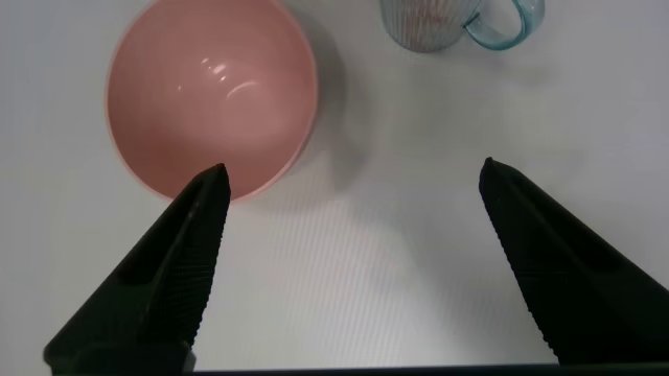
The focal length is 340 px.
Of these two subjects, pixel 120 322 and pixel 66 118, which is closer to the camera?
pixel 120 322

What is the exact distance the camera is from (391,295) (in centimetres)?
26.9

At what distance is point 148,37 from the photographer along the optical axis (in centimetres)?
23.8

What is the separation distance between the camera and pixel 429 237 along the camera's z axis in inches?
10.46

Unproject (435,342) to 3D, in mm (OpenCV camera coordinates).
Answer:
(84, 122, 263)

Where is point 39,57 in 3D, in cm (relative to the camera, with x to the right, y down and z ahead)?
(-28.4, -12.7, 32.8)

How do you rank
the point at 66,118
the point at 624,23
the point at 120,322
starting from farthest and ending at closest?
1. the point at 66,118
2. the point at 624,23
3. the point at 120,322

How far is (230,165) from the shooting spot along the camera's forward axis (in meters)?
0.274

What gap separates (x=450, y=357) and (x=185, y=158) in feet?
0.844

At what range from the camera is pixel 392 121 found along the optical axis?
27.2cm

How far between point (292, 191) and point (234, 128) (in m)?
0.071

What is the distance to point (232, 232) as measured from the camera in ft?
0.957

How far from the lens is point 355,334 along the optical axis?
0.896ft

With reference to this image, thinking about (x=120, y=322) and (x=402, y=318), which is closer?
(x=120, y=322)

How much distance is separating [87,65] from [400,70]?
29.3 cm

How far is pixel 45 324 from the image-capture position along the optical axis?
32.0 cm

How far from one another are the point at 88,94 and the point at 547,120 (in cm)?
40.1

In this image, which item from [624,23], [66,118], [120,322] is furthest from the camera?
[66,118]

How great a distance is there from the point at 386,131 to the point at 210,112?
0.478 ft

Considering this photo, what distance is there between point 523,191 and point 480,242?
0.591 feet

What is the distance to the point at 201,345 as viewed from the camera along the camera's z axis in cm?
29.4

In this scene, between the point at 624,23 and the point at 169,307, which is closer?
the point at 169,307

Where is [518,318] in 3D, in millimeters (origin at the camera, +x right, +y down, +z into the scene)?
(145, 100, 254)
